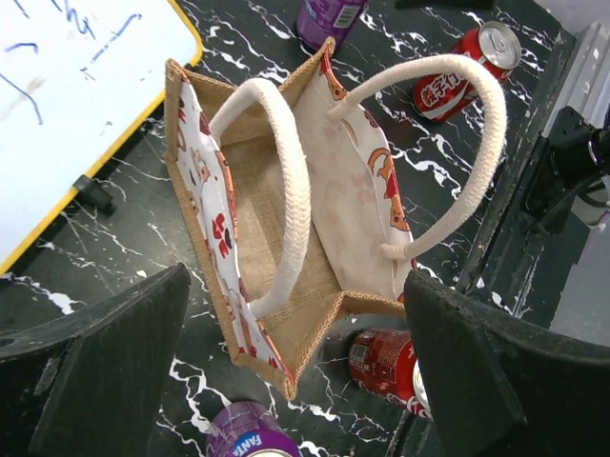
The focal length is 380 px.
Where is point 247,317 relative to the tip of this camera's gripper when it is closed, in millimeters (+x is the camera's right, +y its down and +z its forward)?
(-30, 36, 88)

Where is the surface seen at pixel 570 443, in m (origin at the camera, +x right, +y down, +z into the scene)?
(0.045, 0.035, 0.061)

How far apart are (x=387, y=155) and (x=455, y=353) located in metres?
0.193

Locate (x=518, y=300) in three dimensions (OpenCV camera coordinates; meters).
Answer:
(0.277, 0.088, 0.467)

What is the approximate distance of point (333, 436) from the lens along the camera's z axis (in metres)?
0.369

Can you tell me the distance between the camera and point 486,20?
54.9cm

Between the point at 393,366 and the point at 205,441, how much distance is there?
179 millimetres

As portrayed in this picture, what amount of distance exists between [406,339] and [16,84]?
0.365 m

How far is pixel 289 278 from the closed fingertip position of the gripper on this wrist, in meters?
0.012

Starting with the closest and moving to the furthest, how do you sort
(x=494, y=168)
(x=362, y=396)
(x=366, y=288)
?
(x=494, y=168) → (x=366, y=288) → (x=362, y=396)

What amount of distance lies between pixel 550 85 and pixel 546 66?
3.2 cm

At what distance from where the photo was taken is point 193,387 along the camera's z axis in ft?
1.120

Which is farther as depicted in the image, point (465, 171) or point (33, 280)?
point (465, 171)

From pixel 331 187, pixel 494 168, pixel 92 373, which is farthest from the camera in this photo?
pixel 331 187

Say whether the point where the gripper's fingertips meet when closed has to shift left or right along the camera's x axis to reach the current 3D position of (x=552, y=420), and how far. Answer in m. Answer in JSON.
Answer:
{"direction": "right", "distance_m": 0.044}

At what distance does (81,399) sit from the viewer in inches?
3.06

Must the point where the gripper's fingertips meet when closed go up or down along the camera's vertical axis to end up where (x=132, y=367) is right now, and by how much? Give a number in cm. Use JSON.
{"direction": "down", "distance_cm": 1.8}

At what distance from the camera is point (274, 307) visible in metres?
0.189

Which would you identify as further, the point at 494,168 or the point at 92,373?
the point at 494,168

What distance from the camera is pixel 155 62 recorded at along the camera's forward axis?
0.347 metres

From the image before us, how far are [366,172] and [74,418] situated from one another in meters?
0.253

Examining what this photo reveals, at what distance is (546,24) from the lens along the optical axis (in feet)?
1.924

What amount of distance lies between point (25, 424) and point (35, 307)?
1.025ft

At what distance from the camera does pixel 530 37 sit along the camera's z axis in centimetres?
56.9

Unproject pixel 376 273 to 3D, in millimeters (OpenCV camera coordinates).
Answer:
(63, 35, 302)

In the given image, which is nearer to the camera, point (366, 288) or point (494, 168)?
point (494, 168)

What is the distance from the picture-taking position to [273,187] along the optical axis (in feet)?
1.301
